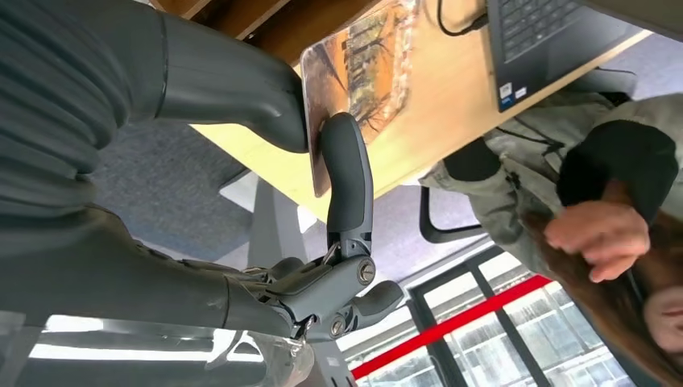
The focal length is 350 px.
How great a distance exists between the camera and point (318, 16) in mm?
233

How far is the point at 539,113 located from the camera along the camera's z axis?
696 mm

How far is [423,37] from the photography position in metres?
0.422

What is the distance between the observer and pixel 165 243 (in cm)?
191.1

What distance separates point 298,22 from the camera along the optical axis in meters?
0.243

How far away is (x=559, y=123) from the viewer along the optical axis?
674 mm

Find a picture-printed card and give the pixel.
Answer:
(358, 76)

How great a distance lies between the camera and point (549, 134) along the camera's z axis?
682 mm

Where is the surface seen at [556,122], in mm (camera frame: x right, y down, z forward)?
(425, -148, 677)

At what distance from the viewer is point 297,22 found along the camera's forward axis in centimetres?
24.4

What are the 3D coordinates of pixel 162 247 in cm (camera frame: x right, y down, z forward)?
(-99.4, 27.3, 192.6)
